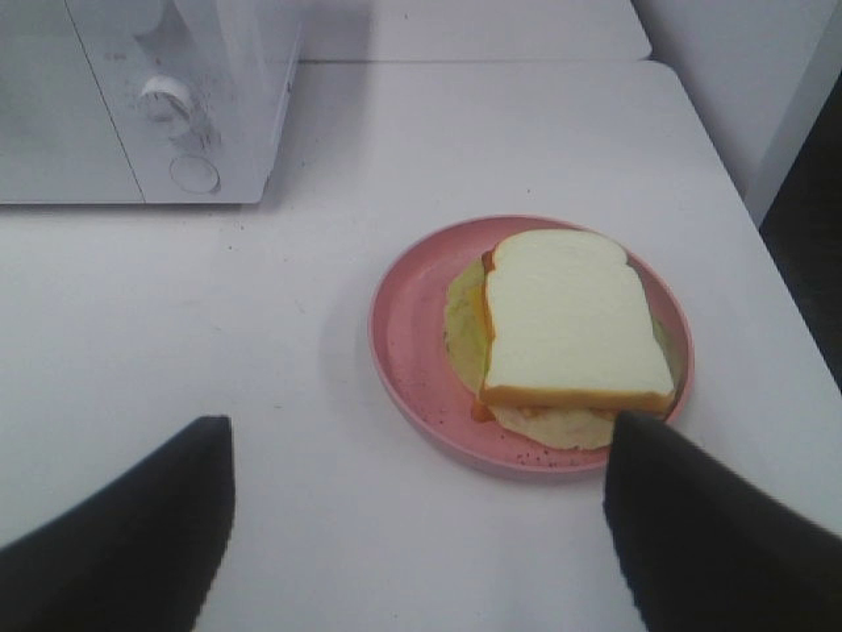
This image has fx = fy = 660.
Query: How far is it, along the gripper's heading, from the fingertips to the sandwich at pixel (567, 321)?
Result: Roughly 26.4 centimetres ahead of the tips.
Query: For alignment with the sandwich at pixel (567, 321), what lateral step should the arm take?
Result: My estimate is 9.5 centimetres to the right.
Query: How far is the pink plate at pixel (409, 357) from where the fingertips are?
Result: The gap is 32.3 centimetres.
